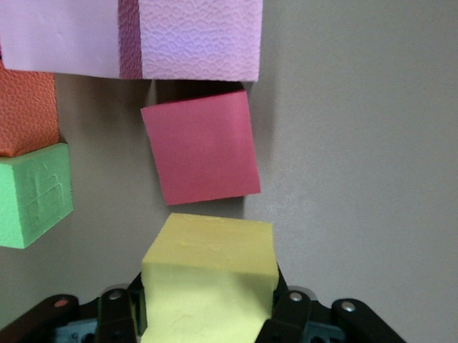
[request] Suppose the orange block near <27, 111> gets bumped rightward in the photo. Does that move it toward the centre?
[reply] yes
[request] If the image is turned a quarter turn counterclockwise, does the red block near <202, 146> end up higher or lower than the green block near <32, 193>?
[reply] higher
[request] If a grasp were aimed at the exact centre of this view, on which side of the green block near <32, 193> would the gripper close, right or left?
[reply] right
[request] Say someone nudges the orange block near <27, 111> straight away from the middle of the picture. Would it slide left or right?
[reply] left
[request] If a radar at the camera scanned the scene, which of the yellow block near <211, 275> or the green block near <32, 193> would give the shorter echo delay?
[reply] the yellow block
